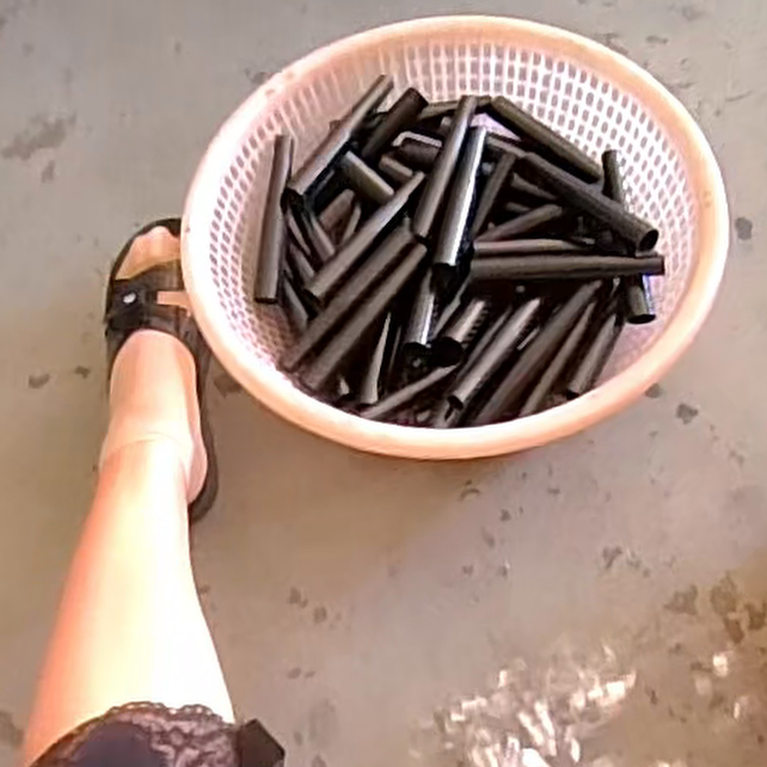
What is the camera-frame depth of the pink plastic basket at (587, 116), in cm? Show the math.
Edges: (181, 235), (729, 235)
True size across the view ≈ 45.1 cm
Size in pixels = 729 − 181 = 548 px
Focal length ≈ 940 px
Depth = focal length × true size / size in pixels = 940 × 45.1 / 548 = 77.4 cm
